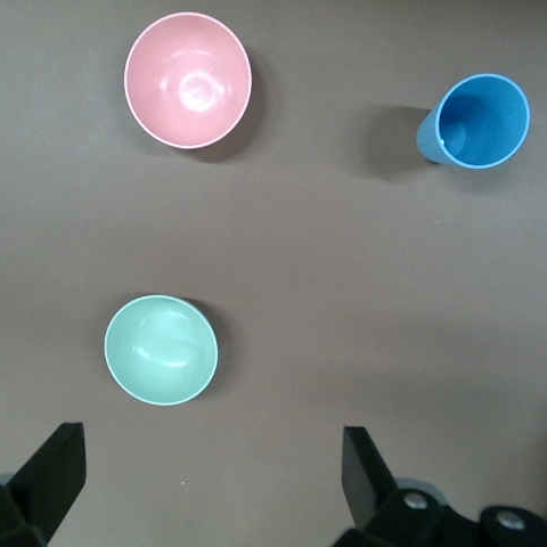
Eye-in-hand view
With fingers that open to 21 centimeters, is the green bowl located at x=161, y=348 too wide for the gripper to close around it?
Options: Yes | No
No
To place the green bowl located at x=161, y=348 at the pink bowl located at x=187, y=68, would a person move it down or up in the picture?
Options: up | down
up
